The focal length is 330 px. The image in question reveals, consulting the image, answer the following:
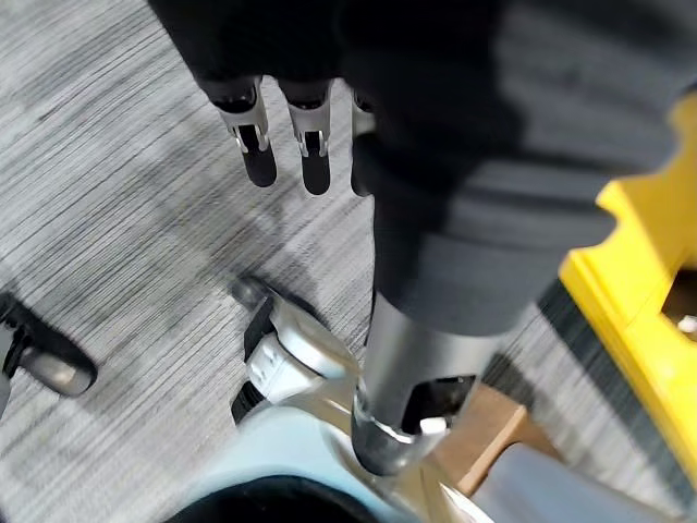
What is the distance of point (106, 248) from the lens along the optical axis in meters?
0.51

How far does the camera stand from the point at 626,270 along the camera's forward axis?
0.43 m

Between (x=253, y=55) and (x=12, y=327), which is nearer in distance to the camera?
(x=253, y=55)

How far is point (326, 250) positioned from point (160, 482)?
470 millimetres

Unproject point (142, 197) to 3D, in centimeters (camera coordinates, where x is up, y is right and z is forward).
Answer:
(11.6, -34.1, 52.1)

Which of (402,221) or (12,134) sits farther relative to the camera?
(12,134)

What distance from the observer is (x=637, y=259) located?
1.441 feet

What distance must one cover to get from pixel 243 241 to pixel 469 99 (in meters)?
0.55

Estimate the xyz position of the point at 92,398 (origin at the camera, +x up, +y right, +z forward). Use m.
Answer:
(-0.197, -0.414, 0.511)

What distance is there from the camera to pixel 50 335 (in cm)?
49.5

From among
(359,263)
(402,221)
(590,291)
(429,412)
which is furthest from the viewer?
(359,263)

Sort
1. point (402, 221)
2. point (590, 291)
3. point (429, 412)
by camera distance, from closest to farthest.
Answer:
point (402, 221) < point (429, 412) < point (590, 291)

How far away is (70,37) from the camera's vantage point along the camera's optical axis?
0.49 m

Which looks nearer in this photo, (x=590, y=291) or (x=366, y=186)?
(x=366, y=186)

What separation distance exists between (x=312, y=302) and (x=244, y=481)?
0.43m

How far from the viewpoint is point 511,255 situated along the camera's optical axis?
0.07m

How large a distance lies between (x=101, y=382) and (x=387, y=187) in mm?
633

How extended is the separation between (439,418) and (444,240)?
0.07m

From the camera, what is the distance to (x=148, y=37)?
1.706ft

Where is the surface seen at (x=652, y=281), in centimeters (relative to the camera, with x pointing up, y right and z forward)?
(-1.4, 40.3, 45.0)

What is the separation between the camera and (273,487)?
6.09 inches

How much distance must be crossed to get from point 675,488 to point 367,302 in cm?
114.7

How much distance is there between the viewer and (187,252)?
53.7 cm
